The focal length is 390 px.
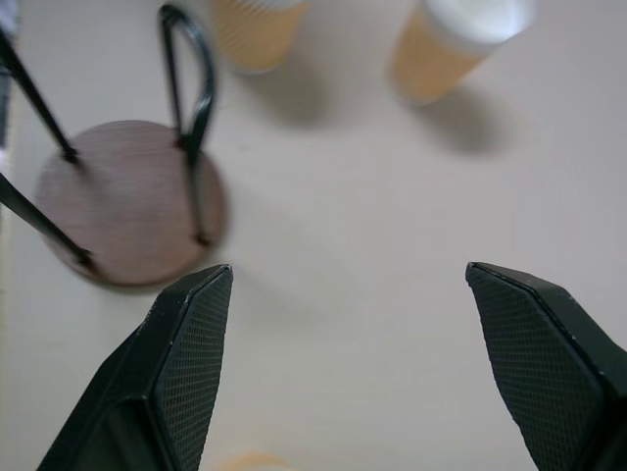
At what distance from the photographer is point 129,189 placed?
8.91 inches

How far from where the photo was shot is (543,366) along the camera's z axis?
71 mm

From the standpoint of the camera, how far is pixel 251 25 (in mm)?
241

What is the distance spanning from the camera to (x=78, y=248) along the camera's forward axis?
0.21 meters

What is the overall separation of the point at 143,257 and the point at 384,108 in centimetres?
20.5

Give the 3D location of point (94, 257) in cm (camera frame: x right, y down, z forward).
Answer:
(-11.8, 1.2, 21.2)

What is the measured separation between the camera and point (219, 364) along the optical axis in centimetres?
9.1

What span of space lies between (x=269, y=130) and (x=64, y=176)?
5.04 inches

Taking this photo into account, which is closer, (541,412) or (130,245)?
(541,412)

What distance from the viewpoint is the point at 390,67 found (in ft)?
1.02

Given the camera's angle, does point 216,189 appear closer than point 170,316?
No

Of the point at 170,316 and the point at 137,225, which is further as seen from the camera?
the point at 137,225

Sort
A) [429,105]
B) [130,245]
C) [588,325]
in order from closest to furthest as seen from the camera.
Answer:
[588,325] < [130,245] < [429,105]

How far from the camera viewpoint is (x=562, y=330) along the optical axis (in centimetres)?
6.7

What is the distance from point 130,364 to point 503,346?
0.249 feet

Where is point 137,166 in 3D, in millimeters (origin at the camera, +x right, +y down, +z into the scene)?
(-102, -42, 231)

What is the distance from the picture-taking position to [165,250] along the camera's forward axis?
0.22 meters

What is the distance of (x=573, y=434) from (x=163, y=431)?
2.63 inches

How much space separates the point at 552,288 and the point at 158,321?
76 millimetres

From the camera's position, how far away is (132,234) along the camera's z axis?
0.22 metres

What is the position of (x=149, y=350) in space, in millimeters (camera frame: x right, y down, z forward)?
(-26, 19, 64)

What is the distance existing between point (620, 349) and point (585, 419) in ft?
0.04

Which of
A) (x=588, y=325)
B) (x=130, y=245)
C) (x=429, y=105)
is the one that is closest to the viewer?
(x=588, y=325)
